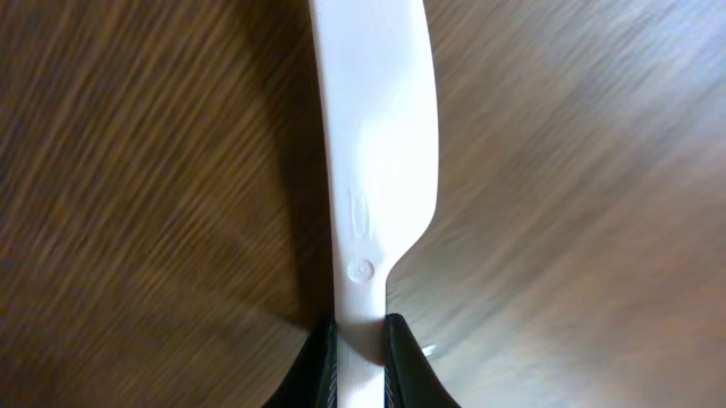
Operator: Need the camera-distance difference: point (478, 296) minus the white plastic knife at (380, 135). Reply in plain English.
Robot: With the white plastic knife at (380, 135) set to zero depth, point (478, 296) sits at 3.6 cm.
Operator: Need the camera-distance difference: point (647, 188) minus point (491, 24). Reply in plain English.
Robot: With point (491, 24) set to zero depth, point (647, 188) sits at 2.5 cm.
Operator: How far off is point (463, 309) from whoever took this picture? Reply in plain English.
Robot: Point (463, 309) sits 10.8 cm from the camera.
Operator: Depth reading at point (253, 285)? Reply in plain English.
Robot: From the lens, point (253, 285) is about 9.2 cm away.
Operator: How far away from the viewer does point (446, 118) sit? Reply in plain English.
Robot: The camera sees point (446, 118) at a depth of 8.4 cm.
